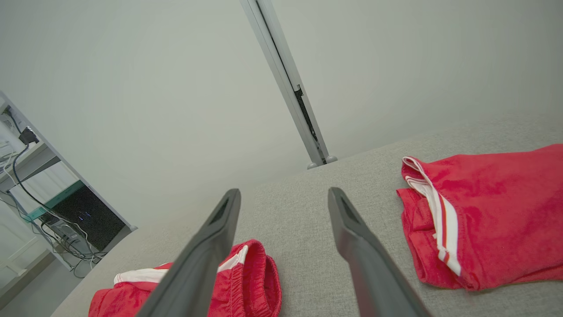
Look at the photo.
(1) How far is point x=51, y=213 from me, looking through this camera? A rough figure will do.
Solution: Maybe 131 cm.
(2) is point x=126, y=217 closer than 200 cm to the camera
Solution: Yes.
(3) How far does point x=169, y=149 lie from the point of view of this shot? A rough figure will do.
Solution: Estimated at 83 cm.
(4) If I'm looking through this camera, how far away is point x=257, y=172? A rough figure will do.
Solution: I'd estimate 83 cm.
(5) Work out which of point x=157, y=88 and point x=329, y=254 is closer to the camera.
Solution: The closer one is point x=329, y=254.
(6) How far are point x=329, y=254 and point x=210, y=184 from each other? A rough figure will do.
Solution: Around 72 cm.
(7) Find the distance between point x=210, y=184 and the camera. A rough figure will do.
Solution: Estimated at 88 cm.
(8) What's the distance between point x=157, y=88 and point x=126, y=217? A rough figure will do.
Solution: About 70 cm.
